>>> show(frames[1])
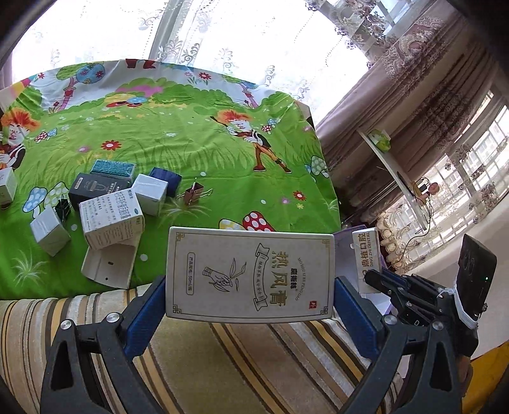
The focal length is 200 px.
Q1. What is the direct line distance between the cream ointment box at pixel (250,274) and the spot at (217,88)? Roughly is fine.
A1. 26 inches

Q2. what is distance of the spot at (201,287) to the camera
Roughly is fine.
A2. 4 inches

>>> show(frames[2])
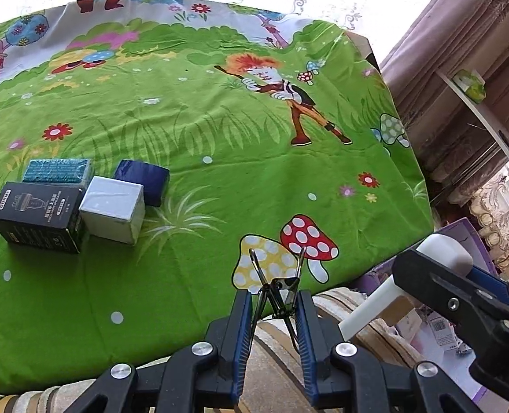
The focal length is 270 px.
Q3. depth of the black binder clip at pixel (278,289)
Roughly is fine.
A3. 4 inches

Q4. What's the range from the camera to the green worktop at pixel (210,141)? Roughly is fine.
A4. 12 inches

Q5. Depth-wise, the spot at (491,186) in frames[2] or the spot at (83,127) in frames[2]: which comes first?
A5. the spot at (83,127) in frames[2]

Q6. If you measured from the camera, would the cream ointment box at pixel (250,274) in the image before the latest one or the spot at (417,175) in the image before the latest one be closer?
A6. the cream ointment box at pixel (250,274) in the image before the latest one

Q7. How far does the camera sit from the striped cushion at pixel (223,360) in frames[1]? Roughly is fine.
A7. 5 inches

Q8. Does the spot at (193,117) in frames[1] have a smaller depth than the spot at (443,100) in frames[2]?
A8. yes

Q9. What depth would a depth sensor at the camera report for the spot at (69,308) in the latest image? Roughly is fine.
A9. 6 inches

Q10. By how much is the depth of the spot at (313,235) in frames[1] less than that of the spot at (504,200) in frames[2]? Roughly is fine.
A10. 40 inches

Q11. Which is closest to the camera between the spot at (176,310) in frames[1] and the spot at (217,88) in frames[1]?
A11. the spot at (176,310) in frames[1]

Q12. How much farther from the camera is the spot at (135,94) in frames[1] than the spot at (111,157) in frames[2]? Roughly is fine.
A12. 5 inches

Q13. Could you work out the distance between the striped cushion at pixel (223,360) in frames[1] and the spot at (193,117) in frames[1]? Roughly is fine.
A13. 19 inches

